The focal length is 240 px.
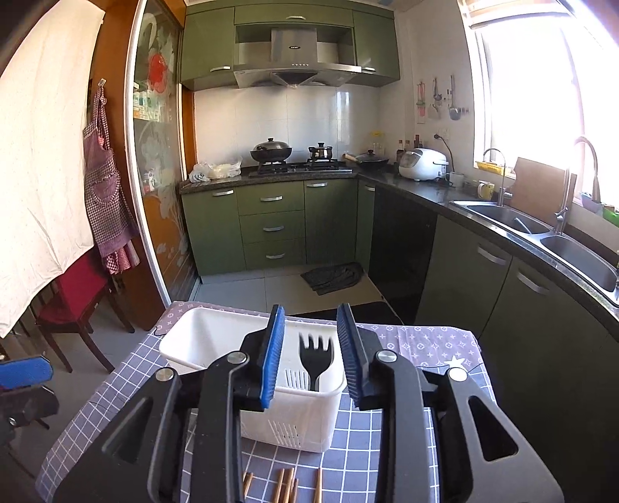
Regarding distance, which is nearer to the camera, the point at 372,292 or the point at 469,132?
the point at 469,132

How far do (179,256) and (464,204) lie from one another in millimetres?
1659

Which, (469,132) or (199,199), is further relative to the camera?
(199,199)

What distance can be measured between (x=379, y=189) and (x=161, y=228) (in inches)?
51.72

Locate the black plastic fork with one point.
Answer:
(316,360)

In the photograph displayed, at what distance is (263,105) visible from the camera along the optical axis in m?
1.747

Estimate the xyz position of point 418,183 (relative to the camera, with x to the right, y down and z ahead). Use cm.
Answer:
(66.5, -43.0, 126.9)

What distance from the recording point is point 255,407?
0.065 metres

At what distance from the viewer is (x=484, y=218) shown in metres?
0.676

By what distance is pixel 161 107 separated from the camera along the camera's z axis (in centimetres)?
107.8

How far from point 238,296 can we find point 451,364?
5.181 feet

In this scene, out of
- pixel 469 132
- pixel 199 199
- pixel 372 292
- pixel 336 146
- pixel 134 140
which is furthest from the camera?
pixel 336 146

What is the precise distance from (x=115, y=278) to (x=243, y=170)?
132.6cm

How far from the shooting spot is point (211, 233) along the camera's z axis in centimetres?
163.6

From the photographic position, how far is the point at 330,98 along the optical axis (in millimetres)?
1817

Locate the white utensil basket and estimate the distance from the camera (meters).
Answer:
(294, 426), 0.155 meters

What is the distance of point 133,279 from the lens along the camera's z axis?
110.9 centimetres

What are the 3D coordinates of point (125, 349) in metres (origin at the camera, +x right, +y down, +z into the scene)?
(-1.159, 0.600, 1.109)

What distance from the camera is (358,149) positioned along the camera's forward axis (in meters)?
2.044
